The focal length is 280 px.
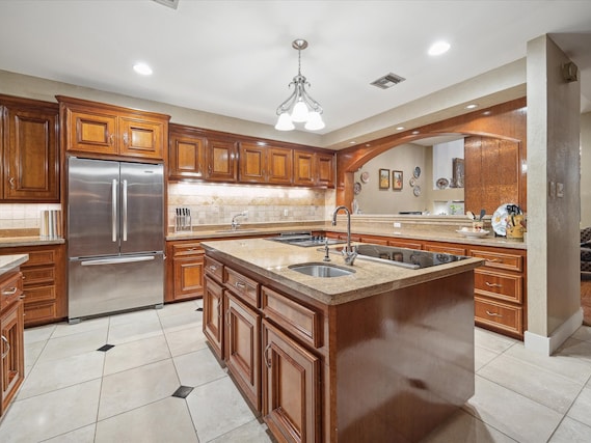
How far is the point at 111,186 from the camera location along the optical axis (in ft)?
10.0

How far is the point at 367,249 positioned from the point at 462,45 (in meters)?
2.03

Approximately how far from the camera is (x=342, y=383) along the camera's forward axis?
1.08 metres

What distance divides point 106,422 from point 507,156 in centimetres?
571

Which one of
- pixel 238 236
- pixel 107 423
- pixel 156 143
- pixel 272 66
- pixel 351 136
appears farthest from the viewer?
pixel 351 136

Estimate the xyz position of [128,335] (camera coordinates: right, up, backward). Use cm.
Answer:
(-162, -110, -264)

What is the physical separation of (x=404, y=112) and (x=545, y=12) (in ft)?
5.73

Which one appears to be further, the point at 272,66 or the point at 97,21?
the point at 272,66

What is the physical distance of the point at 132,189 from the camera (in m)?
3.17

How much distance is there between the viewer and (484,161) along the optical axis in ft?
16.1

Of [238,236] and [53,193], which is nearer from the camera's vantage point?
[53,193]

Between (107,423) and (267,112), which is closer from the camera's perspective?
(107,423)

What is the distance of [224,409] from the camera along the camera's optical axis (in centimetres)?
167

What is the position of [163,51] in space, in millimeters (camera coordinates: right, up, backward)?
(-1210, 1554, -2504)

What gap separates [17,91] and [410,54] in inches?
157

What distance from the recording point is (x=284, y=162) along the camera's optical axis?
480 cm

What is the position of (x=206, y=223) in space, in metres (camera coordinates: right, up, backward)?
(-1.40, -0.03, -4.30)

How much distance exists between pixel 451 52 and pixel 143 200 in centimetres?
351

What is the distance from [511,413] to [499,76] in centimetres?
294

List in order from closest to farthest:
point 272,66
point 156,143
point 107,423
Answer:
point 107,423 < point 272,66 < point 156,143

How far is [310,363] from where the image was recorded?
3.70 feet

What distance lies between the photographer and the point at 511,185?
4.35 m

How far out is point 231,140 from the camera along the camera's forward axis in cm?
419
